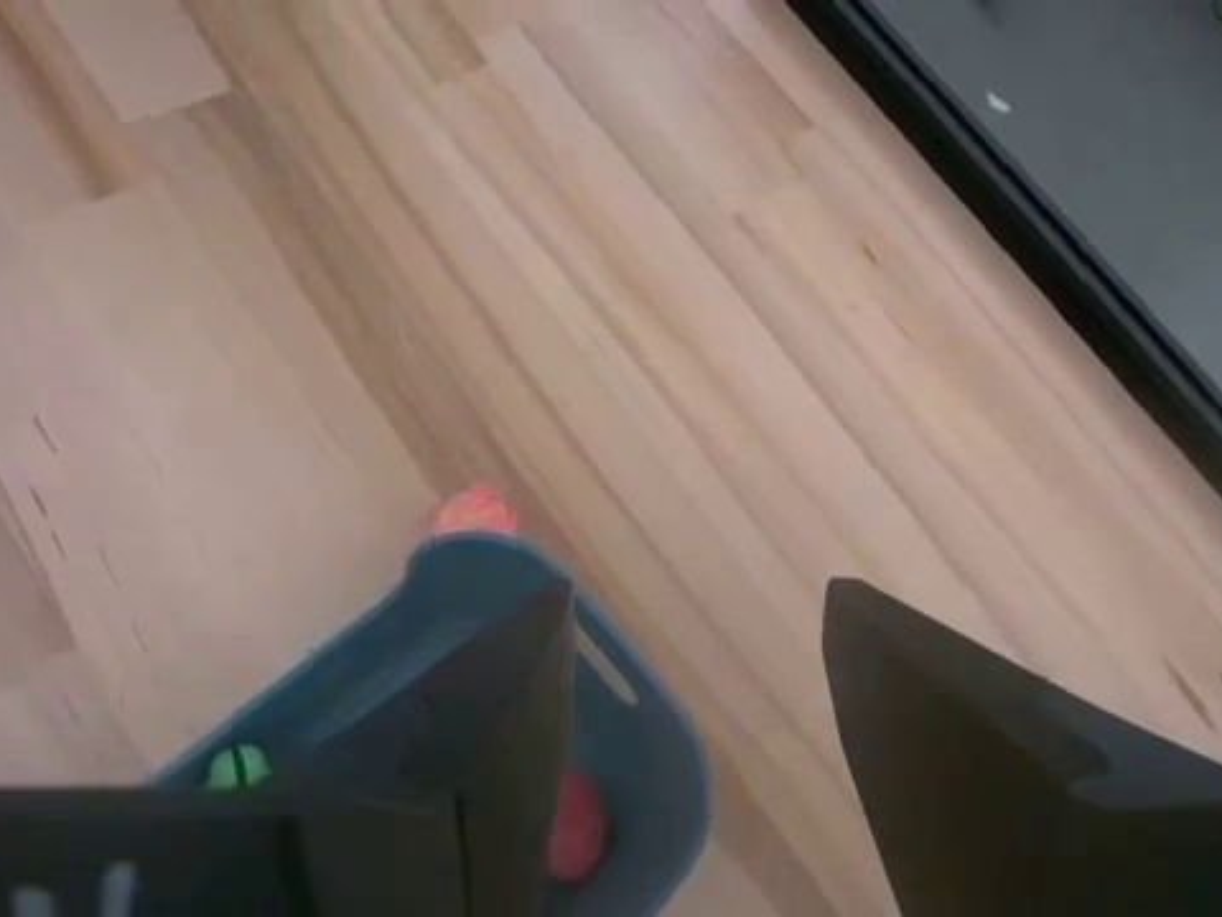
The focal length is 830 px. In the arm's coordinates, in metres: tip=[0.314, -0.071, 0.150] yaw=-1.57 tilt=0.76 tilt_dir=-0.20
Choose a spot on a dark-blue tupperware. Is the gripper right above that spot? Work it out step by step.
Dark-blue tupperware: pixel (653, 762)
Going straight down, the gripper lands at: (561, 715)
Gap right in the picture ≈ 0.022 m
Gap up in the picture ≈ -0.015 m
Picture right, in the arm's axes = (cos(yaw), sin(yaw)) = (cos(-1.57), sin(-1.57)) = (0.001, -1.000)
Picture up, in the arm's axes = (-sin(yaw), cos(yaw)) = (1.000, 0.001)
Move = gap right × picture right + gap up × picture up = 0.022 × (0.001, -1.000) + (-0.015) × (1.000, 0.001) = (-0.015, -0.022) m
New position = tip + move = (0.314, -0.071) + (-0.015, -0.022) = (0.299, -0.093) m
Length of the move = √((-0.015)² + (-0.022)²) = 0.027 m
Lined up (within 0.02 m)? 0.027 ≥ 0.02, so no
